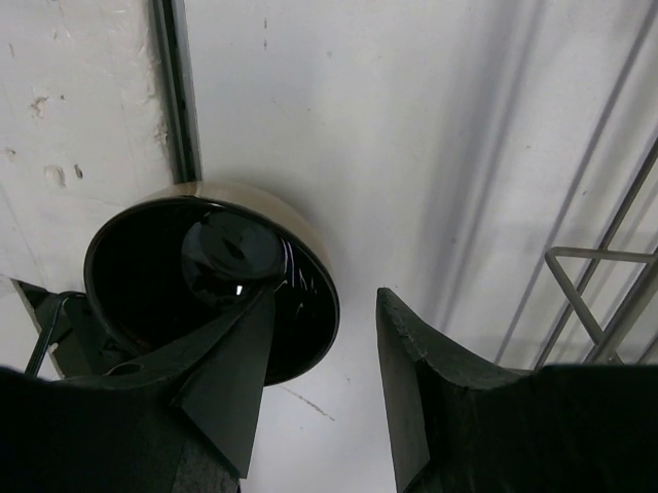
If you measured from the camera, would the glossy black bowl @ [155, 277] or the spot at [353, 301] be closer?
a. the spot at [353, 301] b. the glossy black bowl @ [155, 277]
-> b. the glossy black bowl @ [155, 277]
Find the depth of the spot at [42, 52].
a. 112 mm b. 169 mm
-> b. 169 mm
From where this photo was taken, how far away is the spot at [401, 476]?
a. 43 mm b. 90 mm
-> b. 90 mm
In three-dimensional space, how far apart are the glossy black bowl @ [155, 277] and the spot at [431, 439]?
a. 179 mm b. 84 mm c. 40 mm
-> a. 179 mm
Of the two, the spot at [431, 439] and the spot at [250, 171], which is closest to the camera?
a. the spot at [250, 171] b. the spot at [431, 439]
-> b. the spot at [431, 439]
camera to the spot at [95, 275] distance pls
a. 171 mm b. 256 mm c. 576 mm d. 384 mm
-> a. 171 mm
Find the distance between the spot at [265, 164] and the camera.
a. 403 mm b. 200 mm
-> b. 200 mm
